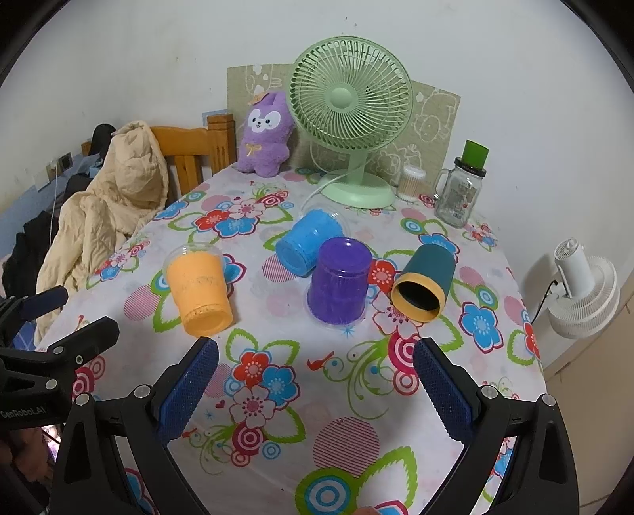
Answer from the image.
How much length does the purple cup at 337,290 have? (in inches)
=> 3.6 inches
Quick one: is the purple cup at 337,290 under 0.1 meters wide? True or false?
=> true
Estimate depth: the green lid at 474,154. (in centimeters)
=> 36.3 centimeters
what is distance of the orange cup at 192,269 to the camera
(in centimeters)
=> 22.5 centimeters
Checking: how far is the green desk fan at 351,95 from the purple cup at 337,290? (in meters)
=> 0.294 meters
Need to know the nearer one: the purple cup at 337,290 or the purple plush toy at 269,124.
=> the purple cup
